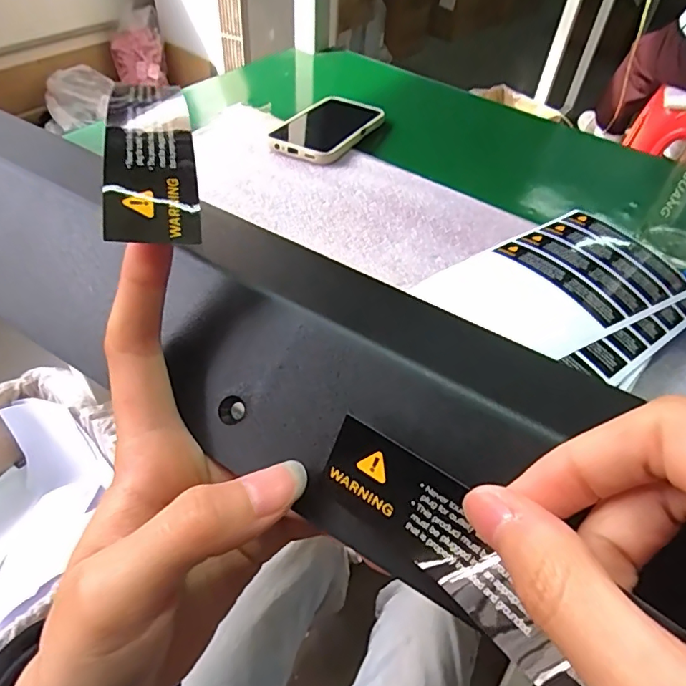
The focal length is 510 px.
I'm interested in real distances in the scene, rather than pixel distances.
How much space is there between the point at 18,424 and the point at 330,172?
641 millimetres

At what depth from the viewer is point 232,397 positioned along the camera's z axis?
155 millimetres

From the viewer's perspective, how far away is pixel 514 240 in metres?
0.45

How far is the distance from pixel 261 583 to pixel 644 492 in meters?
0.48

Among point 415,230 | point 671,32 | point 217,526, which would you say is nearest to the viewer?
point 217,526

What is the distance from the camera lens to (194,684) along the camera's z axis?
43.1 centimetres

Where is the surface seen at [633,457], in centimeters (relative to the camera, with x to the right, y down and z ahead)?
(5.8, 2.3, 10.2)

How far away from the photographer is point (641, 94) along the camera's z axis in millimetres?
1654

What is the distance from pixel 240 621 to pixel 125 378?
1.379ft

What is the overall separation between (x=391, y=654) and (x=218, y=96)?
0.72m

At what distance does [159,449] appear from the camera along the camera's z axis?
0.14 meters

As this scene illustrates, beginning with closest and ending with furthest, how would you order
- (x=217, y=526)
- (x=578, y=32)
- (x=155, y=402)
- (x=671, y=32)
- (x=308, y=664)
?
(x=217, y=526) → (x=155, y=402) → (x=308, y=664) → (x=671, y=32) → (x=578, y=32)

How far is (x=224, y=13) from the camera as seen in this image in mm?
1599

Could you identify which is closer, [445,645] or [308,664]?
[445,645]

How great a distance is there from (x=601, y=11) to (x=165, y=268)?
244.3cm

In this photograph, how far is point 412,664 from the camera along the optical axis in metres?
0.48

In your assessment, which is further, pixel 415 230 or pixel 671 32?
pixel 671 32

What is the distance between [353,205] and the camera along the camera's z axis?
493 mm

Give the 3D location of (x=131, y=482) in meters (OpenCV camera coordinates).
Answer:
(-0.058, 0.038, 0.141)

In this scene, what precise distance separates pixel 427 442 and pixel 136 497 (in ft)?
0.26

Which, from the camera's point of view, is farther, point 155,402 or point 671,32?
point 671,32

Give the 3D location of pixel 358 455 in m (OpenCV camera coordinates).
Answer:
(0.004, 0.030, 0.135)

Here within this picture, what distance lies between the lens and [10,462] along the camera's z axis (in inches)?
33.22
